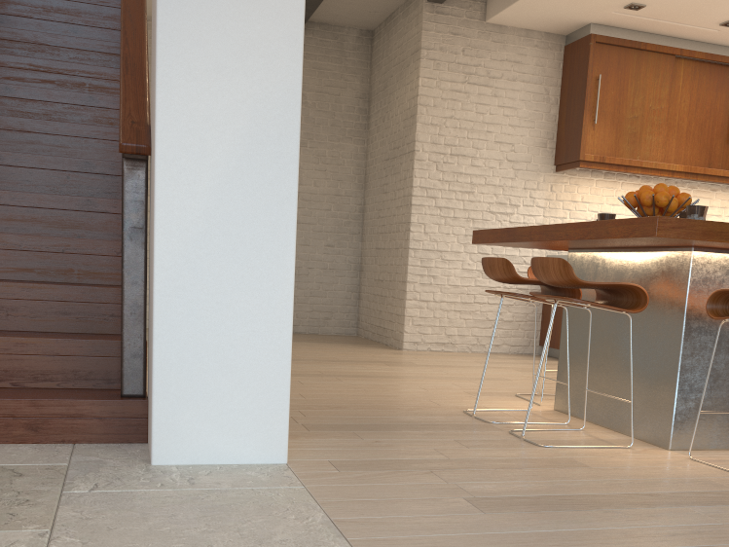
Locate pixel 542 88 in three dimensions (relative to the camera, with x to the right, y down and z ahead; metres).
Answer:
(1.57, -1.60, 7.78)

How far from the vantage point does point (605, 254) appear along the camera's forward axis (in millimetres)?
4067

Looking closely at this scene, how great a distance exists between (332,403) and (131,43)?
72.1 inches

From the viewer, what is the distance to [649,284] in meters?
3.70

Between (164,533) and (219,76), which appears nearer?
(164,533)

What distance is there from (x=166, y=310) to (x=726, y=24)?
605cm

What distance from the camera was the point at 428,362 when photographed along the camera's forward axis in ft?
21.5

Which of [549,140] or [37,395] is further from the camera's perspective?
[549,140]

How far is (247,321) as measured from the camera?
2.81m

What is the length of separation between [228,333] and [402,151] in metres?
5.22

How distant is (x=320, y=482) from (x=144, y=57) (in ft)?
6.13

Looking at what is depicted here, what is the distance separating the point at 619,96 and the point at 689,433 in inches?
183

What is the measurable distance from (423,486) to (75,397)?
4.29 feet

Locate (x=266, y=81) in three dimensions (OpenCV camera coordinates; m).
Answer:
(-0.31, -0.59, 2.82)

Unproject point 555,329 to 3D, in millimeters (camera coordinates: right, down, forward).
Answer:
(1705, 496, 7552)

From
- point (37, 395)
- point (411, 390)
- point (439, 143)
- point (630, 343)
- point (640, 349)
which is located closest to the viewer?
point (37, 395)

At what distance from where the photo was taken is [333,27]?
8.86 m

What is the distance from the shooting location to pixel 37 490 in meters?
2.37

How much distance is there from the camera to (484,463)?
118 inches

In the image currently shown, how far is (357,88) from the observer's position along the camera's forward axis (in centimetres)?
893

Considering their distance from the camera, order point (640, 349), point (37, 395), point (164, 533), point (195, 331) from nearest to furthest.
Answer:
point (164, 533)
point (195, 331)
point (37, 395)
point (640, 349)

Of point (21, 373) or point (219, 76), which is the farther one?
point (21, 373)

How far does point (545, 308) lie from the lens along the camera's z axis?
776 centimetres
